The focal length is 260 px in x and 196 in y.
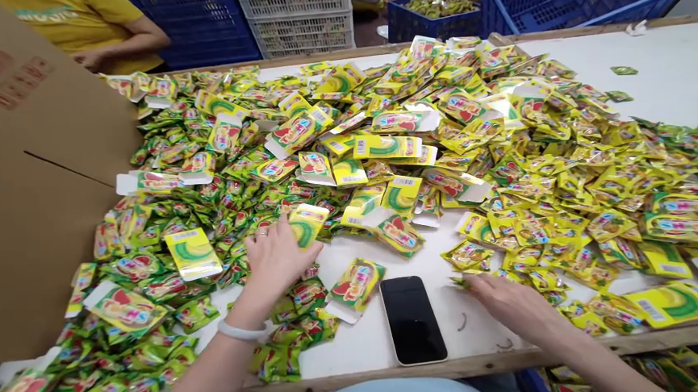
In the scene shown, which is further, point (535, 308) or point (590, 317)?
point (590, 317)

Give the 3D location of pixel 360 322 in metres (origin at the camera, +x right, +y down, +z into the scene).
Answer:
(0.017, 0.259, 0.376)

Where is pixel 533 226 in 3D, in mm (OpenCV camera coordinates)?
(306, 67, 409)

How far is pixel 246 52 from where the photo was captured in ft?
5.056

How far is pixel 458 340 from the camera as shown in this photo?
0.346 m

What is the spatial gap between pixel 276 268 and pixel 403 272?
21.2 cm

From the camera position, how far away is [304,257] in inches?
13.98

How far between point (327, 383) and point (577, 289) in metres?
0.412

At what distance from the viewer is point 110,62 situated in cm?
103.1

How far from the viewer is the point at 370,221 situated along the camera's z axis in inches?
16.57

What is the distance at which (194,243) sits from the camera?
0.446 meters

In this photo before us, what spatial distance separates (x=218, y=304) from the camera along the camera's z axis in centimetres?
41.9

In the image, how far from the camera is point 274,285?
1.053 ft

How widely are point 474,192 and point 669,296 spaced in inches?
13.29

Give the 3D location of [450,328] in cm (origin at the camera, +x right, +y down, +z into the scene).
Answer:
(15.3, 26.2, 36.0)

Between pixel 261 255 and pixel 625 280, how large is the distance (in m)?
0.584

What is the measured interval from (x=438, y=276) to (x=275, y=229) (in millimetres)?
281

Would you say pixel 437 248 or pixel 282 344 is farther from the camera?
pixel 437 248

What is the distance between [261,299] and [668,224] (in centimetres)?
63.7

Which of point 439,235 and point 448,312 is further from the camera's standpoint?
point 439,235

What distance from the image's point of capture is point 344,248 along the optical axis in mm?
466
